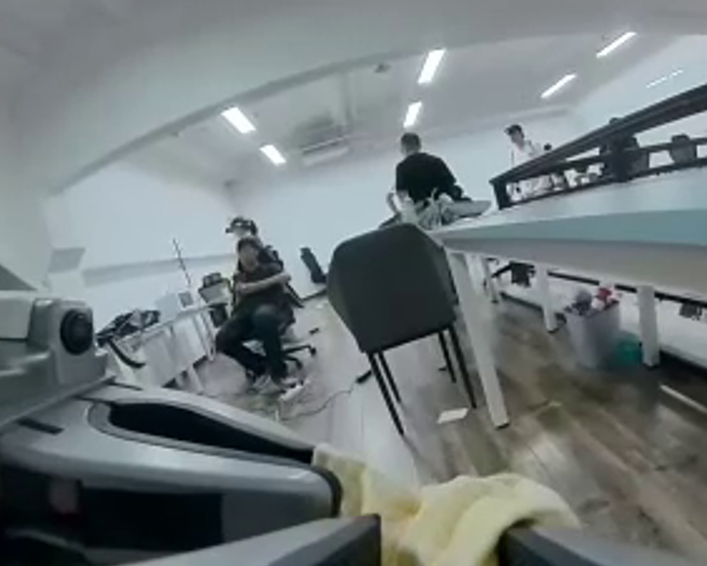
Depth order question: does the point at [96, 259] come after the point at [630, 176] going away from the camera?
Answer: yes
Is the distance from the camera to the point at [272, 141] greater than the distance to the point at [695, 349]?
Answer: yes
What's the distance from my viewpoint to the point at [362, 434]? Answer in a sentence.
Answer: From the viewpoint of this photo, the point at [362, 434] is 1.70 m away.
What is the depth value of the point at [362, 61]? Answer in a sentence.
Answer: The distance between the camera and the point at [362, 61] comes out to 2.81 m.
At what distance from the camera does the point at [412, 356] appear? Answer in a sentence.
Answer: The depth of the point at [412, 356] is 2.48 m.
